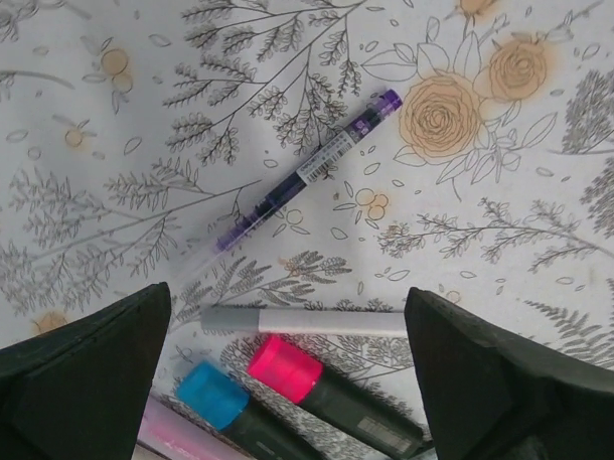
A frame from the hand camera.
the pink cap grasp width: 3.4 cm
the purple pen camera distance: 20.6 cm
